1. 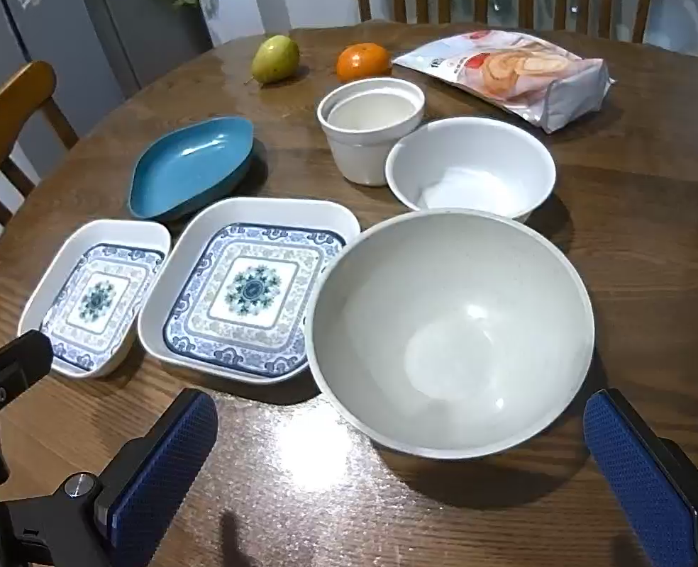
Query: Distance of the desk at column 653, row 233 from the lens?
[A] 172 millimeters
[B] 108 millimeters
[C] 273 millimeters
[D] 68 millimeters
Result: C
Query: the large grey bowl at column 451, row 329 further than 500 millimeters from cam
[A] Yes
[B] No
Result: B
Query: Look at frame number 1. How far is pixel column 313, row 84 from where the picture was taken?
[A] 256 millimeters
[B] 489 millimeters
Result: B
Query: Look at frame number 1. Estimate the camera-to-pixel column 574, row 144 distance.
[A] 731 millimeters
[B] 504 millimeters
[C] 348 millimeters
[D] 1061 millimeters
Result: C
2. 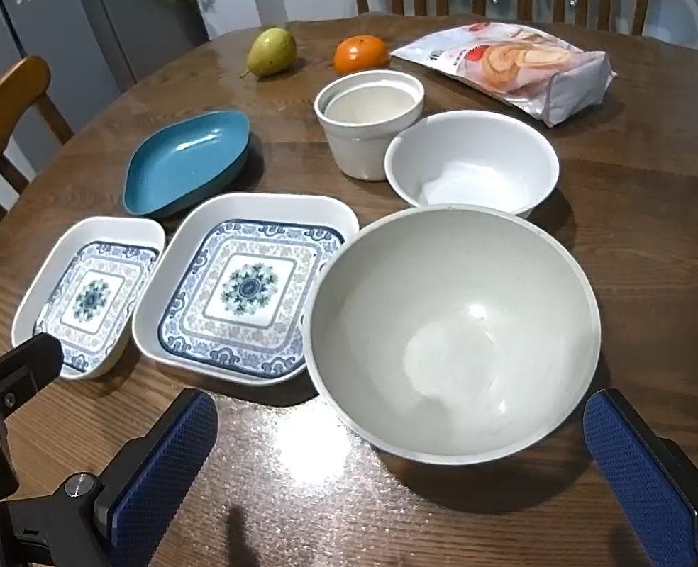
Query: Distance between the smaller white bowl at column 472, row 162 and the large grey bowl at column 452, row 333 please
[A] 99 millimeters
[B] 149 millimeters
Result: B
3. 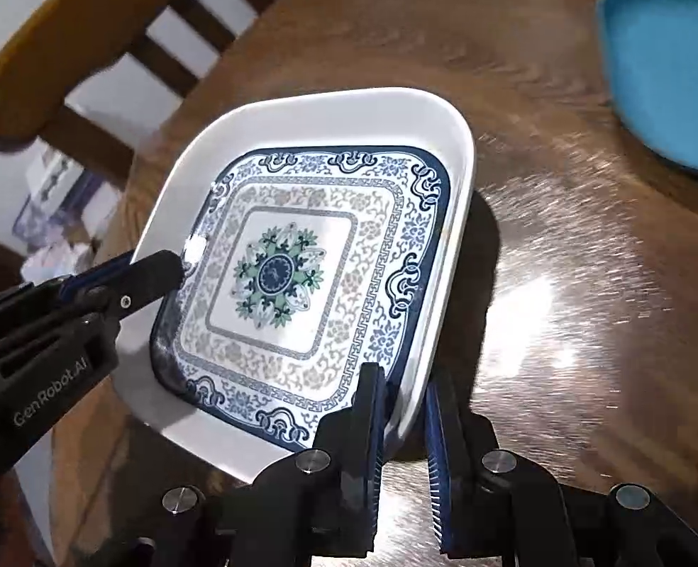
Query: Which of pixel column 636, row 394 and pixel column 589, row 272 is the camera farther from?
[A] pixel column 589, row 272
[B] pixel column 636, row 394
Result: A
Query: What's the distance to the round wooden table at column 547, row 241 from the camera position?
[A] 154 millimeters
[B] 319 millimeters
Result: A
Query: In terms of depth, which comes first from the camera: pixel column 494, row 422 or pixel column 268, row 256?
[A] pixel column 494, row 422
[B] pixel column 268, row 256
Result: A
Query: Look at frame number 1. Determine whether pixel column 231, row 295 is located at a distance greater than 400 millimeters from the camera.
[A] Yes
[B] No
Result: B
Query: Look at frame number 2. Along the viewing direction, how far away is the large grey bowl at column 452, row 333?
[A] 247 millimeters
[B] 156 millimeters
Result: A
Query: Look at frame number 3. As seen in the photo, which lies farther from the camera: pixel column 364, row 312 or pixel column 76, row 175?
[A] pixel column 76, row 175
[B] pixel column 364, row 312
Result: A
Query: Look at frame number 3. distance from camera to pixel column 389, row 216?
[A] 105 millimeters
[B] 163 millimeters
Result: B
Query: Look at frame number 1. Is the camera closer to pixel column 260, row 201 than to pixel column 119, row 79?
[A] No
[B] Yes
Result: B
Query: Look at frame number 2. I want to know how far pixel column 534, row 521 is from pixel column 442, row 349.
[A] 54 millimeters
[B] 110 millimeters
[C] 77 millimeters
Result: B
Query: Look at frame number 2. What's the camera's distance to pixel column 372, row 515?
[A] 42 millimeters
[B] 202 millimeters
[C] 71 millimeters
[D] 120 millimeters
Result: B
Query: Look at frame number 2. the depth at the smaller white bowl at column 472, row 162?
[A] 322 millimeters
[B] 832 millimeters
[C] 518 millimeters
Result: A
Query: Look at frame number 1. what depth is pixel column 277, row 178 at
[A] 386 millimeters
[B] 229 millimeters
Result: A
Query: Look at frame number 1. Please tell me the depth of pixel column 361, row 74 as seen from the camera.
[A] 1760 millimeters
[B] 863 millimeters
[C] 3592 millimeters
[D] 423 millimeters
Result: D
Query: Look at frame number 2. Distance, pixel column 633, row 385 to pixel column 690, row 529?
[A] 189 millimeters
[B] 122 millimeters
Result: A
